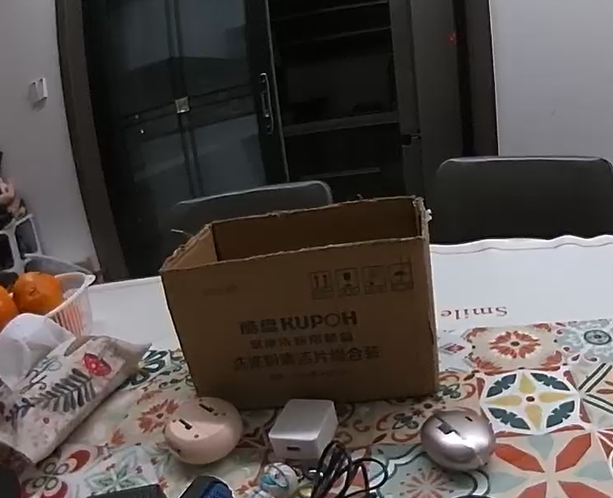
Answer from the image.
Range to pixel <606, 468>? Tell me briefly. I'd estimate 28.5 centimeters.
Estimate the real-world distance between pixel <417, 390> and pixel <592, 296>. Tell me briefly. About 28.5 centimeters.
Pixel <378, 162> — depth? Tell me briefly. It's roughly 191.2 centimeters from the lens.
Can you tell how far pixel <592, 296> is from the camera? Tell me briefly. I'd say 53.9 centimeters.
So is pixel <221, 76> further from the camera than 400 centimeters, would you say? No.
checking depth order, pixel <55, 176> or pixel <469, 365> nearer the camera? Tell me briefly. Looks like pixel <469, 365>.
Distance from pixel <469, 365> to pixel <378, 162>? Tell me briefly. Around 152.7 centimeters.
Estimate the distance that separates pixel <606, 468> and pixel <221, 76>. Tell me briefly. About 171.6 centimeters, straight-line.
